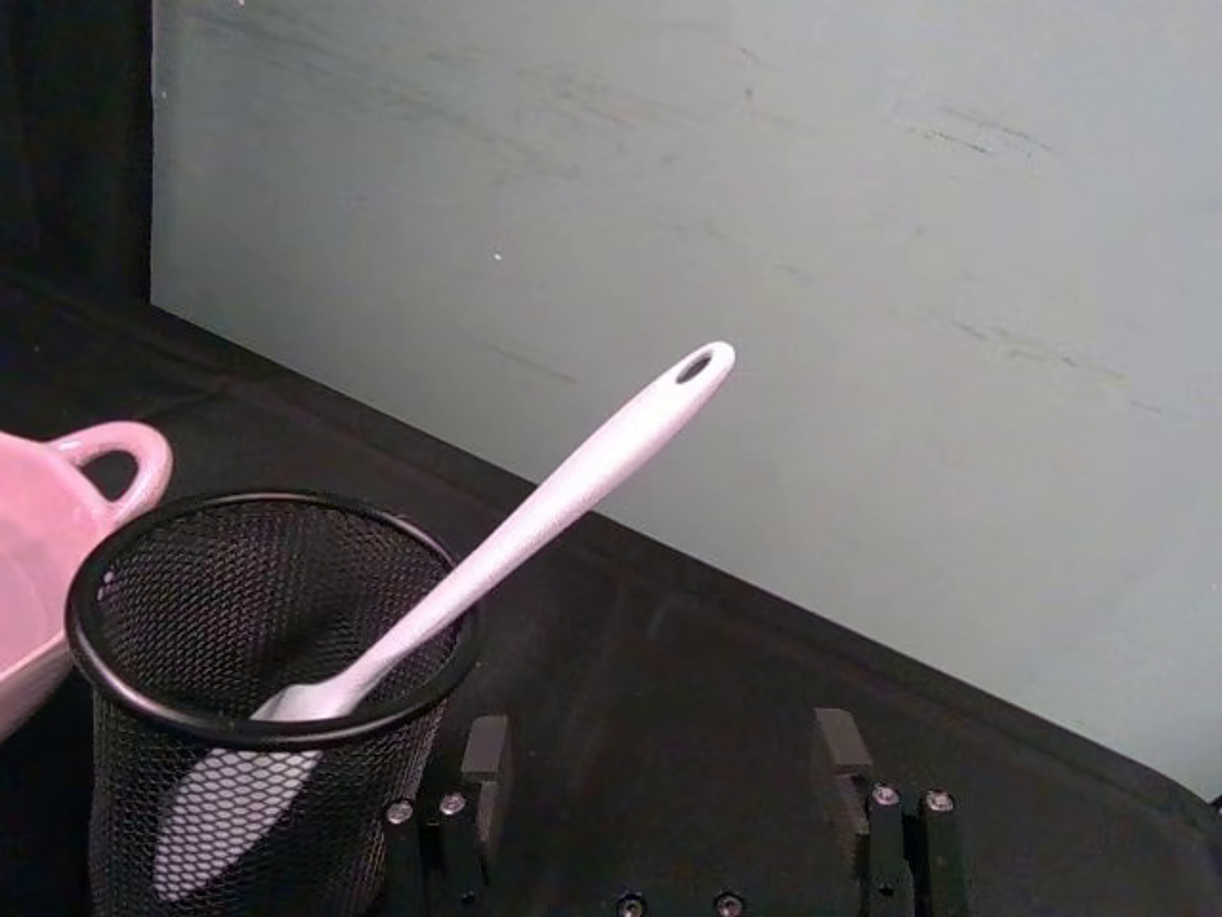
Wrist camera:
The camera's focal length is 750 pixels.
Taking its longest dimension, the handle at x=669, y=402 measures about 12.9 cm.
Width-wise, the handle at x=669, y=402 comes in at 1.2 cm.
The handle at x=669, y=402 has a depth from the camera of 18.2 cm.
